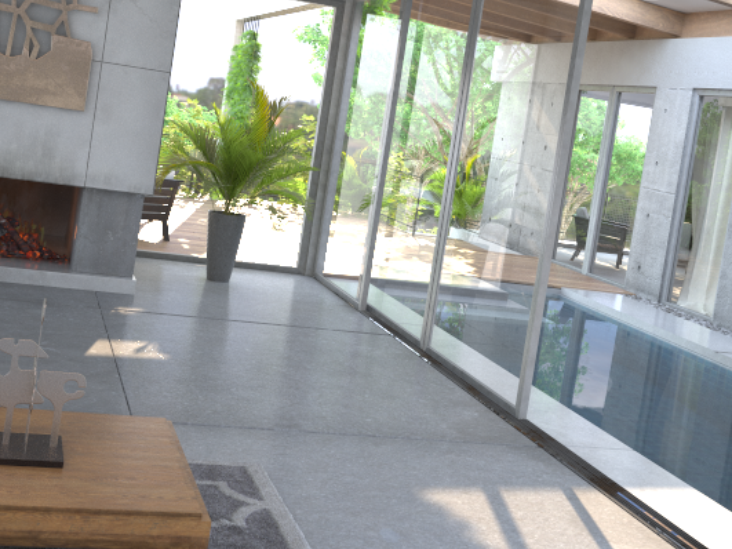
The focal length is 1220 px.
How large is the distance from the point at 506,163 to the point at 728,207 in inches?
228

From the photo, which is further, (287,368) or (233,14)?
(233,14)

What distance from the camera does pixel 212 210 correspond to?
10848 millimetres

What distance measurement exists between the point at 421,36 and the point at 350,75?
1.79 m

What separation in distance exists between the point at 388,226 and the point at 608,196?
611cm

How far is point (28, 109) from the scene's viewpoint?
9.06m

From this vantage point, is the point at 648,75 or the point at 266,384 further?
the point at 648,75

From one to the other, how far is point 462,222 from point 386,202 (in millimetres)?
1870

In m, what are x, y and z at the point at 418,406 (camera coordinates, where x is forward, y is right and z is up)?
(7.14, 0.31, -0.76)

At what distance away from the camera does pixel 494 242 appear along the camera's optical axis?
7806mm

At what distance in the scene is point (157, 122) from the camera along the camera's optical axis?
9.31 meters

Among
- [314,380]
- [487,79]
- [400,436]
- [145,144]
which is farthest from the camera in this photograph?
[145,144]

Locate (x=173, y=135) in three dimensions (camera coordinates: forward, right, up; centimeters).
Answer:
(1148, -180, 130)

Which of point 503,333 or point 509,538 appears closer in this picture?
point 509,538

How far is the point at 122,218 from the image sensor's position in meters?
9.50

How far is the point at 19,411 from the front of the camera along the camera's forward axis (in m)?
4.60

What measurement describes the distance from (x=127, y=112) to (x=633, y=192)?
751 cm

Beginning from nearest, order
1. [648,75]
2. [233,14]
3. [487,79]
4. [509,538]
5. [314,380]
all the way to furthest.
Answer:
[509,538] → [314,380] → [487,79] → [233,14] → [648,75]

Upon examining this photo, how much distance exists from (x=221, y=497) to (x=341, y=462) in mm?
884

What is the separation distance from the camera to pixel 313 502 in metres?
5.15

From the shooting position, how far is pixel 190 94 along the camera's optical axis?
11.5 meters

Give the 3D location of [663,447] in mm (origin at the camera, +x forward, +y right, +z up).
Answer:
(7252, 1771, -1027)

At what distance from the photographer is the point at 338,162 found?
11.5 m
